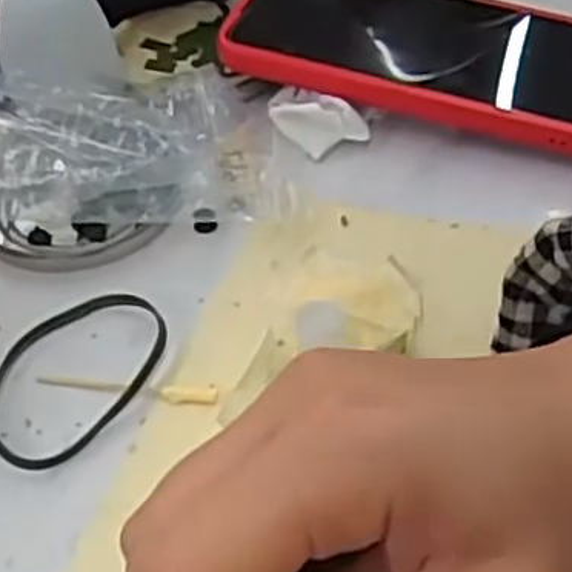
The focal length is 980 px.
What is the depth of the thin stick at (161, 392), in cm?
31.4
